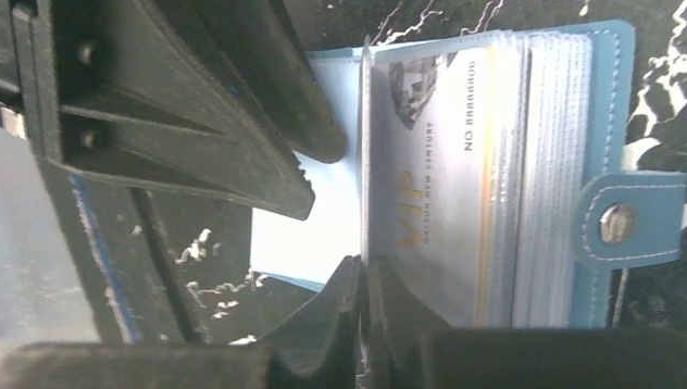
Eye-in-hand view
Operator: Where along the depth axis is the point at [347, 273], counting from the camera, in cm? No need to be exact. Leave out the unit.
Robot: 12
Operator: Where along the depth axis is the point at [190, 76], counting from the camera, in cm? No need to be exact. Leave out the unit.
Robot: 14
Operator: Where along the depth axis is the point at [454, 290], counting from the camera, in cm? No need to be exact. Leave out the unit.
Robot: 13
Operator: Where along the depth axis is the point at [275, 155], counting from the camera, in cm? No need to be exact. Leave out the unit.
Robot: 15
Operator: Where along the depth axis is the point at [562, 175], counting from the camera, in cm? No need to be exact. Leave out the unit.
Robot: 12
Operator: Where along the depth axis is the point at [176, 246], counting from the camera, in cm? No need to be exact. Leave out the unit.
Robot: 30
